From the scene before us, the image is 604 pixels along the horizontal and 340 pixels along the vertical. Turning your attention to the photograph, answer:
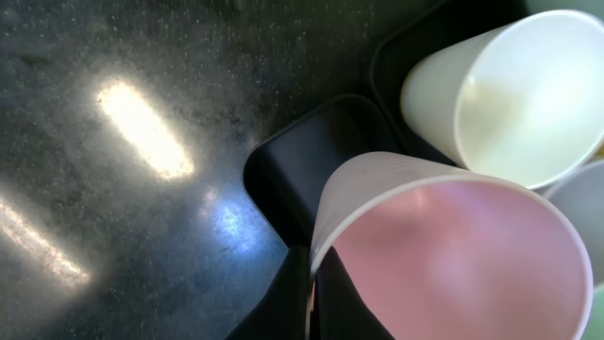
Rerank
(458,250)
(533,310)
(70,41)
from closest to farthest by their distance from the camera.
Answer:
(533,310)
(458,250)
(70,41)

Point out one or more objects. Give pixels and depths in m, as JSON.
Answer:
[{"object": "white cup", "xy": [519, 94], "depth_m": 0.143}, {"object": "tray", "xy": [311, 161], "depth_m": 0.213}, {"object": "pink cup", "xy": [453, 255], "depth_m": 0.134}]

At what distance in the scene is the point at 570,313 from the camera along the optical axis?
9.0cm

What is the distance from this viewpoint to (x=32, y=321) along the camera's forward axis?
0.22 m

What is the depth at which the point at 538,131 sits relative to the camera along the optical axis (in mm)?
146

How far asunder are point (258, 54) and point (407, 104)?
0.326 feet

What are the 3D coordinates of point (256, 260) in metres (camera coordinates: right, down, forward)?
(-0.029, 0.067, 0.231)

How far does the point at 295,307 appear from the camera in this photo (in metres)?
0.07

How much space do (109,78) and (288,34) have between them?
4.49 inches

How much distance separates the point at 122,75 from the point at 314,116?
0.405ft

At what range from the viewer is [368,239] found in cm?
15.4

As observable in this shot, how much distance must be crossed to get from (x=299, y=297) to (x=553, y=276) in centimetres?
8.4

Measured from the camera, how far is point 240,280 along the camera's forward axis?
0.23m

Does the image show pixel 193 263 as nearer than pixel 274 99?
No

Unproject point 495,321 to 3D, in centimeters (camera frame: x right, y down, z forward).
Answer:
(7.3, 5.5, 11.1)

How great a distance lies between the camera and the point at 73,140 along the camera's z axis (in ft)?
0.63

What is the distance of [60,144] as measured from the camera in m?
0.19

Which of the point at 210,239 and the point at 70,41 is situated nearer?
the point at 70,41
